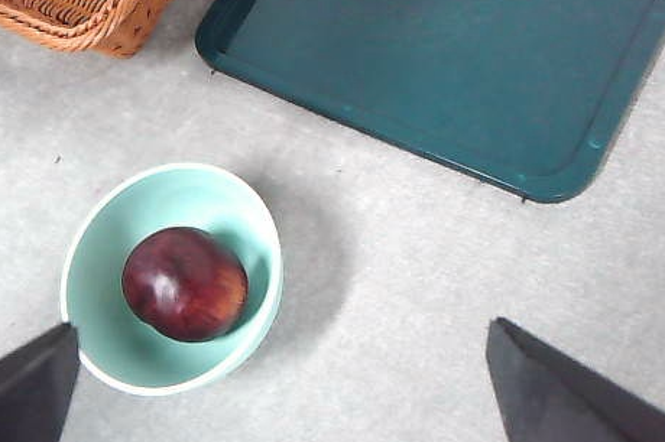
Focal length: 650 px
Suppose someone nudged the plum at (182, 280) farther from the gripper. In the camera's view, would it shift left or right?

Left.

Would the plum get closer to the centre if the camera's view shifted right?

No.

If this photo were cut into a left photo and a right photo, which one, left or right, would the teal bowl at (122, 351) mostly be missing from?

Right.

